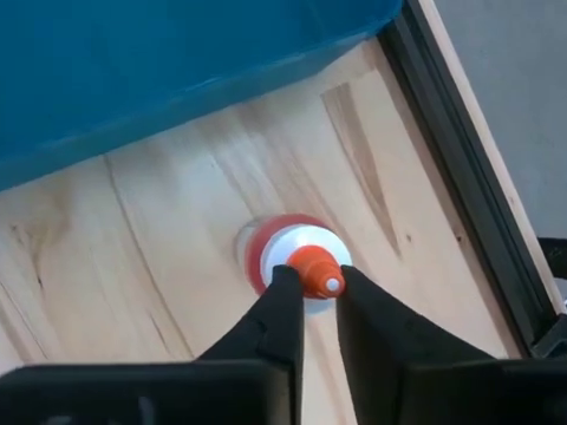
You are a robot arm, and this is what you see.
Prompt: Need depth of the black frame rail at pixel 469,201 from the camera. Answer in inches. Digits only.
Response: 9.0

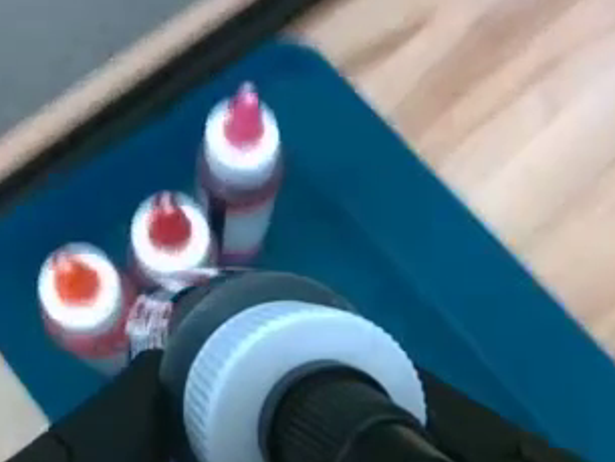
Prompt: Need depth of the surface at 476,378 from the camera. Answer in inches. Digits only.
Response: 12.7

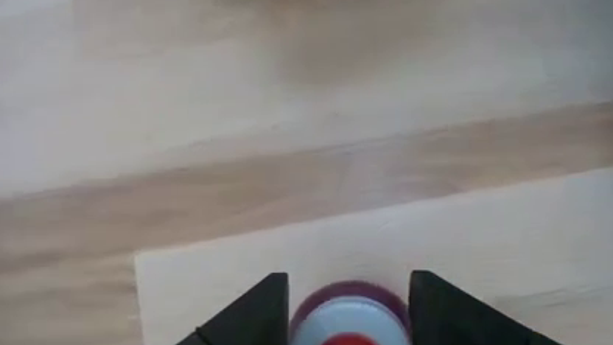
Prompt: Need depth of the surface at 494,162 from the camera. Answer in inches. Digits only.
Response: 7.6

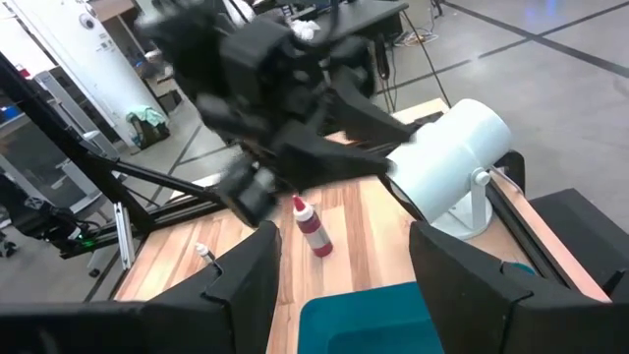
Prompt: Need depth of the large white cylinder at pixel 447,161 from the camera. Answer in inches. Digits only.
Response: 15.0

